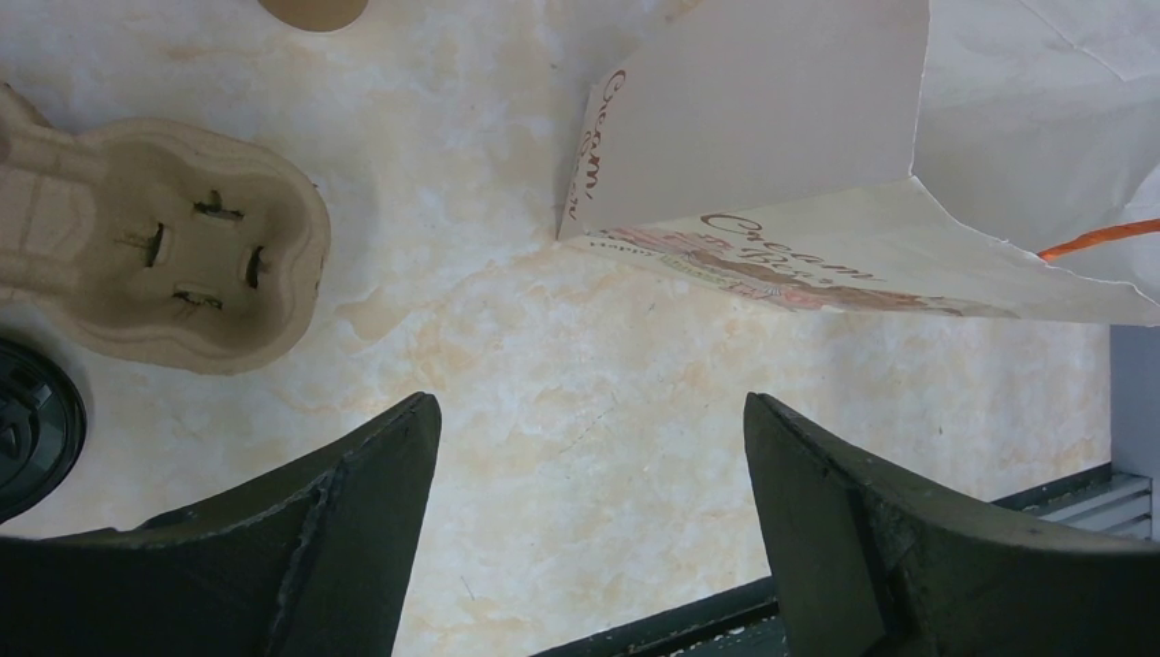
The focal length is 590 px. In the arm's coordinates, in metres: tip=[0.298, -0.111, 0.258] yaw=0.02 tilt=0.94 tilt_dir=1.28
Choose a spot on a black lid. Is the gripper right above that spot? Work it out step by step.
Black lid: pixel (41, 407)
Where the gripper would land: (439, 362)
Error right in the image ~ -0.191 m
Error up in the image ~ -0.018 m
Image right, in the arm's axes = (cos(yaw), sin(yaw)) = (cos(0.02), sin(0.02)) = (1.000, 0.020)
Image up, in the arm's axes = (-sin(yaw), cos(yaw)) = (-0.020, 1.000)
Move = error right * image right + error up * image up = -0.191 * (1.000, 0.020) + (-0.018) * (-0.020, 1.000) = (-0.191, -0.022) m
Target = tip + move = (0.298, -0.111) + (-0.191, -0.022) = (0.107, -0.133) m
Distance to move = sqrt((-0.191)**2 + (-0.022)**2) = 0.192 m
Lined up (within 0.02 m)? 0.192 >= 0.02, so no
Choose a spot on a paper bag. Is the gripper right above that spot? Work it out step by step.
Paper bag: pixel (832, 167)
Where the gripper would land: (439, 362)
Error right in the image ~ 0.077 m
Error up in the image ~ 0.068 m
Image right, in the arm's axes = (cos(yaw), sin(yaw)) = (cos(0.02), sin(0.02)) = (1.000, 0.020)
Image up, in the arm's axes = (-sin(yaw), cos(yaw)) = (-0.020, 1.000)
Move = error right * image right + error up * image up = 0.077 * (1.000, 0.020) + 0.068 * (-0.020, 1.000) = (0.076, 0.070) m
Target = tip + move = (0.298, -0.111) + (0.076, 0.070) = (0.374, -0.041) m
Distance to move = sqrt(0.076**2 + 0.070**2) = 0.103 m
Lined up (within 0.02 m)? 0.103 >= 0.02, so no
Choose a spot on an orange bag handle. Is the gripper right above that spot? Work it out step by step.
Orange bag handle: pixel (1122, 232)
Where the gripper would land: (439, 362)
Error right in the image ~ 0.269 m
Error up in the image ~ 0.065 m
Image right, in the arm's axes = (cos(yaw), sin(yaw)) = (cos(0.02), sin(0.02)) = (1.000, 0.020)
Image up, in the arm's axes = (-sin(yaw), cos(yaw)) = (-0.020, 1.000)
Move = error right * image right + error up * image up = 0.269 * (1.000, 0.020) + 0.065 * (-0.020, 1.000) = (0.268, 0.070) m
Target = tip + move = (0.298, -0.111) + (0.268, 0.070) = (0.566, -0.041) m
Distance to move = sqrt(0.268**2 + 0.070**2) = 0.277 m
Lined up (within 0.02 m)? 0.277 >= 0.02, so no
